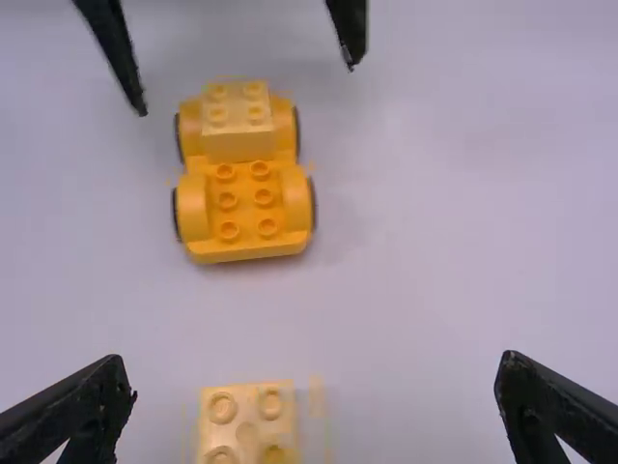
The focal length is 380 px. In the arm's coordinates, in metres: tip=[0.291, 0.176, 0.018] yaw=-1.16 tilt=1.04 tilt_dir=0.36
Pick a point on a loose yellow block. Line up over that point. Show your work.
Loose yellow block: at (246, 429)
Spot straight below the gripper: (299, 412)
Offset right in the image ≈ -0.018 m
Offset up in the image ≈ -0.009 m
Image right, in the arm's axes = (cos(yaw), sin(yaw)) = (cos(-1.16), sin(-1.16)) = (0.399, -0.917)
Image up, in the arm's axes = (-sin(yaw), cos(yaw)) = (0.917, 0.399)
Move = offset right × image right + offset up × image up = -0.018 × (0.399, -0.917) + (-0.009) × (0.917, 0.399) = (-0.015, 0.013) m
Goal = tip + move = (0.291, 0.176) + (-0.015, 0.013) = (0.276, 0.189) m
Length of the move = √((-0.015)² + 0.013²) = 0.01985 m
Lined up already (within 0.02 m)? 0.01985 < 0.02, so yes
